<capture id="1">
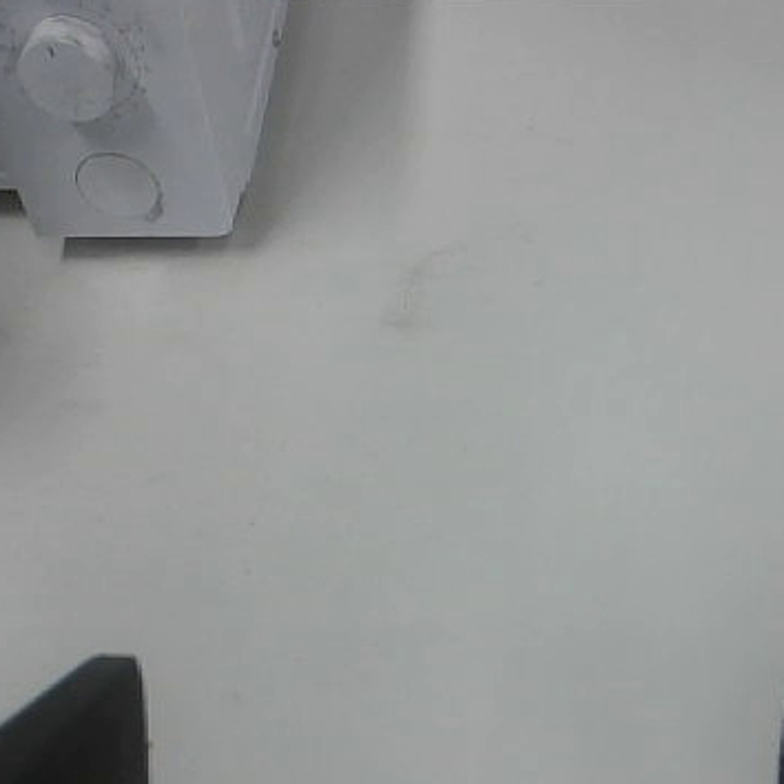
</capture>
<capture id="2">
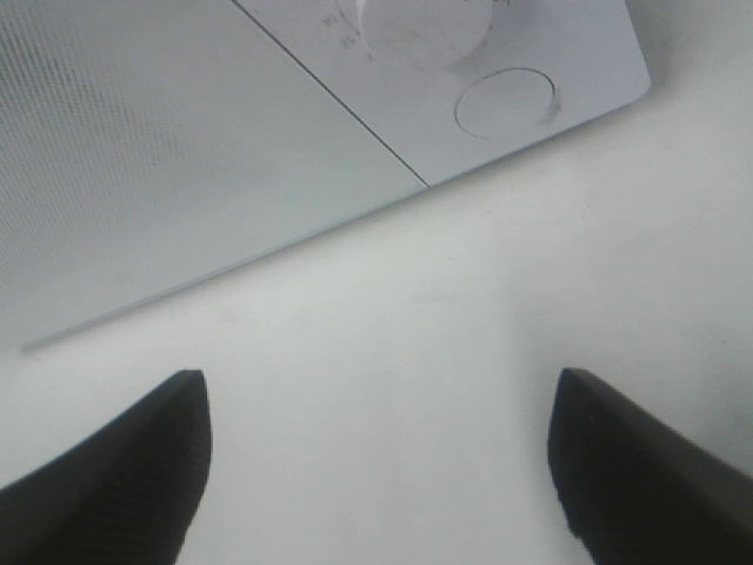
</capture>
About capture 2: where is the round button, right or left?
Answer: right
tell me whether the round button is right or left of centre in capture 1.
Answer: left
